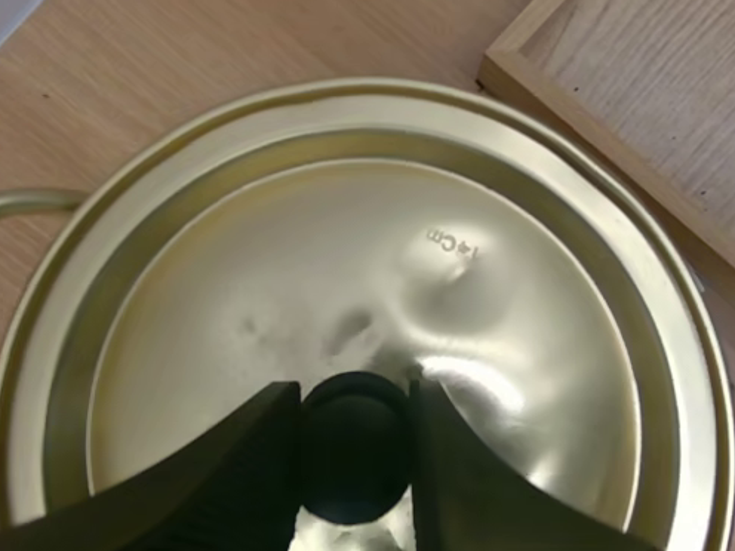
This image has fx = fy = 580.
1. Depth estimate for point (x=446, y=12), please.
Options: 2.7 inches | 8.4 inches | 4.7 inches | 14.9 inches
8.4 inches
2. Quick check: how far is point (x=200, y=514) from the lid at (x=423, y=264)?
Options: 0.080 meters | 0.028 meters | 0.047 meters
0.080 meters
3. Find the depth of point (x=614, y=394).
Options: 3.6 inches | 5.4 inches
5.4 inches
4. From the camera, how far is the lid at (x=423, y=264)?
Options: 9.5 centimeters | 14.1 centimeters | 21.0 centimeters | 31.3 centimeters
14.1 centimeters
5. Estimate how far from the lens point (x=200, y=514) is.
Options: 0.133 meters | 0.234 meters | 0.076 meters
0.076 meters
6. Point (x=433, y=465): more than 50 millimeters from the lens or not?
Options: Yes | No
Yes
